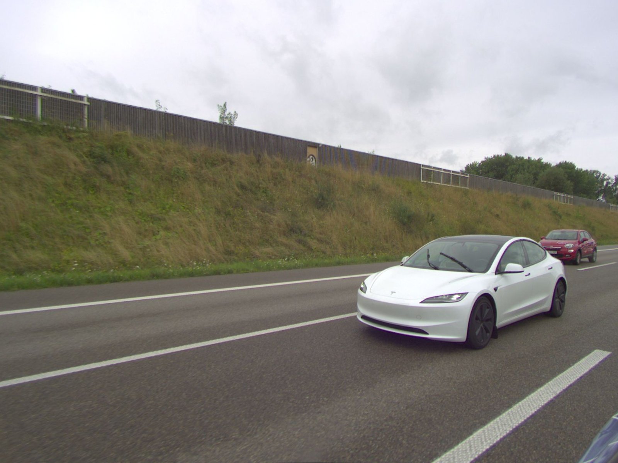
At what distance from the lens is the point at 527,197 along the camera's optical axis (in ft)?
169

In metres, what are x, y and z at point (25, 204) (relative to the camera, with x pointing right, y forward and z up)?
(-10.54, 14.44, 0.97)

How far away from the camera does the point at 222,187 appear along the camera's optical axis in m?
21.8

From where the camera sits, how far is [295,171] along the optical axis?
2784 cm

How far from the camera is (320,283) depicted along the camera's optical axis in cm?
1031

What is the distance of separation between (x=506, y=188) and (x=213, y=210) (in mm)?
49341

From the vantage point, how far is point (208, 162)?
23.9 meters

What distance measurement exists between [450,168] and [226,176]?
31540 millimetres

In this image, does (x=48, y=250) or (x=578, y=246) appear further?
(x=578, y=246)

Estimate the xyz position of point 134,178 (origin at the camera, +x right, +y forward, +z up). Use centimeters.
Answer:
(-833, 1849, 244)

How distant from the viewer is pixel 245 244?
18193mm

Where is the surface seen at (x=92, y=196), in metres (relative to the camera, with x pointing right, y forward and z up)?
(-9.32, 16.73, 1.47)

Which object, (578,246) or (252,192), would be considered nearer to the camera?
(578,246)

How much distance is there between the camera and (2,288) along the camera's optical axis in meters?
9.68

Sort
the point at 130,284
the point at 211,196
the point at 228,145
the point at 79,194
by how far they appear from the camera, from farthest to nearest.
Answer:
the point at 228,145, the point at 211,196, the point at 79,194, the point at 130,284

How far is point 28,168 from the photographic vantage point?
16.1 m

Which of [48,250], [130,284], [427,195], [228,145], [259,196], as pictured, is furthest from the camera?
[427,195]

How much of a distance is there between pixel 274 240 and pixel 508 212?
35.0 meters

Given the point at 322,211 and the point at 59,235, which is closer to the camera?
the point at 59,235

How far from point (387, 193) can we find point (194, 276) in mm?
22744

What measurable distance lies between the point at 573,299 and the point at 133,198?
1689cm

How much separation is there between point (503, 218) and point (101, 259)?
39557 mm

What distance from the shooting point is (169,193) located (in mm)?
19484
